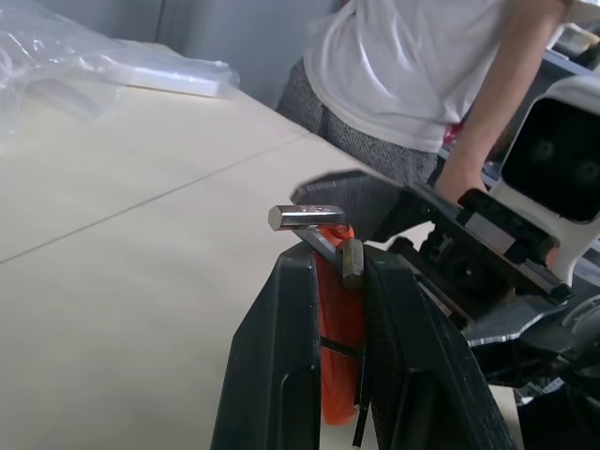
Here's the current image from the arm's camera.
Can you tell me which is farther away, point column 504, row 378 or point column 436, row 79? point column 436, row 79
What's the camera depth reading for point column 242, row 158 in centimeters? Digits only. 49.4
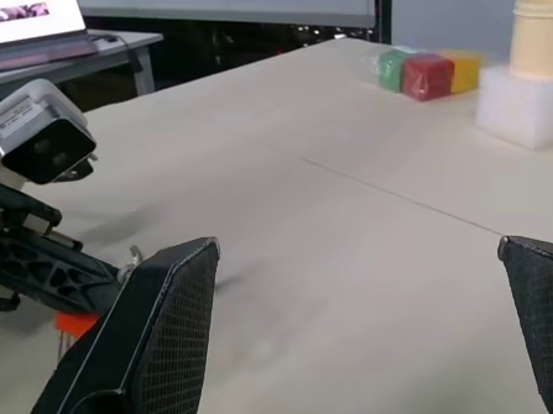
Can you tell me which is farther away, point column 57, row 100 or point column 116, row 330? point column 57, row 100
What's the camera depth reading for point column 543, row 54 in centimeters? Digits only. 41.8
